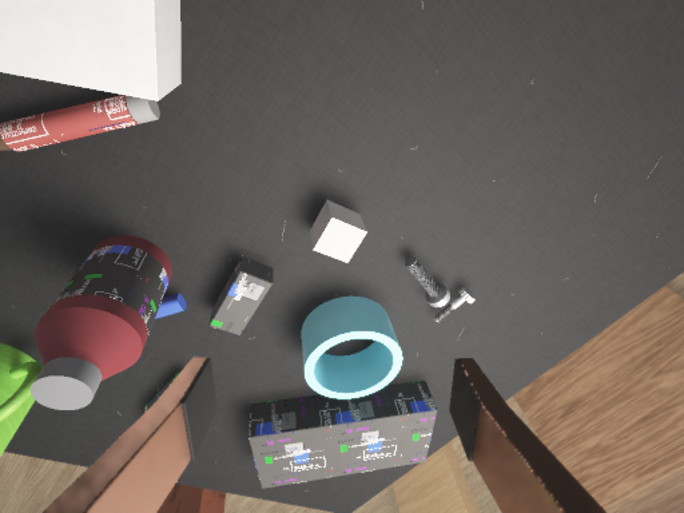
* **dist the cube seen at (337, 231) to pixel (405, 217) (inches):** 2.8
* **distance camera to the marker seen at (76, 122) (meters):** 0.225
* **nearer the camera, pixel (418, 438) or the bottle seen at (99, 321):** bottle seen at (99, 321)
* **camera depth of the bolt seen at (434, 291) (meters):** 0.350
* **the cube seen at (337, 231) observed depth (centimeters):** 28.0
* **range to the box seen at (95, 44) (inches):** 6.8
